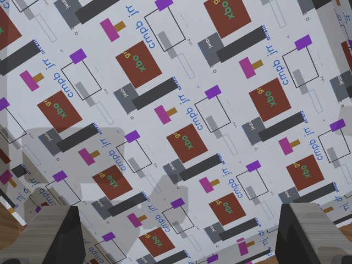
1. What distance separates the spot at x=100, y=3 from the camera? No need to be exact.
209 millimeters
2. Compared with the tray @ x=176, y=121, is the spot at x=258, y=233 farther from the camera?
Yep
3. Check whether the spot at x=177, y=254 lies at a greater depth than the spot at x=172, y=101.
Yep
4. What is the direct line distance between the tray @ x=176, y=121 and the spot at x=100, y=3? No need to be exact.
97 millimeters
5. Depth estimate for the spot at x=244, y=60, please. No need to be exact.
223 millimeters
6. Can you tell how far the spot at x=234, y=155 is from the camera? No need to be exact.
250 millimeters
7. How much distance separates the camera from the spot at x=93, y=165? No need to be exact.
254 millimeters
